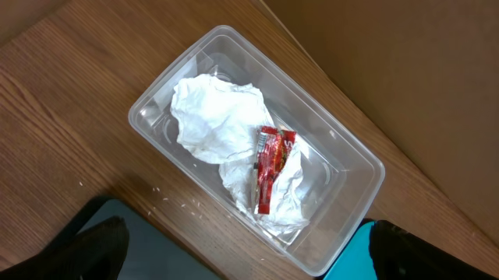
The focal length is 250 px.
Relative to the camera, the red wrapper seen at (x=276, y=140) sits at a depth of 0.401 m.
To line the gripper up with the red wrapper, it needs to move 0.041 m to the right.
